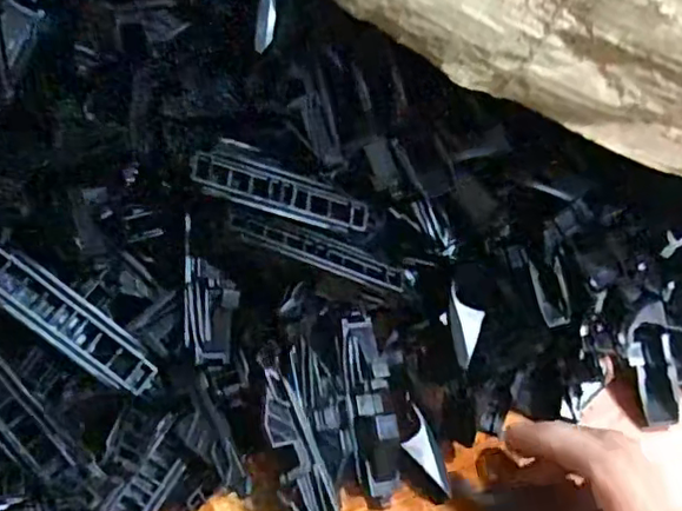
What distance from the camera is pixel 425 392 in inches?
11.98

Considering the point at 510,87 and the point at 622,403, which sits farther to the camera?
the point at 622,403

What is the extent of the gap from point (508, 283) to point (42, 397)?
0.20 meters

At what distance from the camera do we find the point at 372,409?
298 mm

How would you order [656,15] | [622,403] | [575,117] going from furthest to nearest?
[622,403]
[575,117]
[656,15]

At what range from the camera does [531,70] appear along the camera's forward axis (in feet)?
0.81

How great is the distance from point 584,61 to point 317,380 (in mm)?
162

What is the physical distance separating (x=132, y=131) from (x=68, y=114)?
1.02 inches

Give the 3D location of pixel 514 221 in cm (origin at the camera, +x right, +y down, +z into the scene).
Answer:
(7.8, -1.5, 31.2)

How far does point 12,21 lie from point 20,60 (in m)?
0.02

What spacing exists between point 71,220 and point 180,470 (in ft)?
0.37

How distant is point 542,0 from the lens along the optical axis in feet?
0.78

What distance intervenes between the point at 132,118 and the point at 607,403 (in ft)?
0.84

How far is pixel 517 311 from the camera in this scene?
0.32 meters

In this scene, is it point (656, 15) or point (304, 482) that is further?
point (304, 482)

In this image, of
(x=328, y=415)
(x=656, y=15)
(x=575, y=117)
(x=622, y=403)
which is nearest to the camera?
(x=656, y=15)

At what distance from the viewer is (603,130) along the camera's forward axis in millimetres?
268

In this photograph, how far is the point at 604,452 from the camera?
0.25m

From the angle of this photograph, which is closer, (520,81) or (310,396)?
(520,81)

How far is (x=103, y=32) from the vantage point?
0.924ft

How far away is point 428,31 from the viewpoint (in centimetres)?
24.7

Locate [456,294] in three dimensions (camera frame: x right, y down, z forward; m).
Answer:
(0.051, 0.017, 0.304)

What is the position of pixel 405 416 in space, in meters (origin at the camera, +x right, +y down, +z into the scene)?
(0.029, 0.071, 0.304)
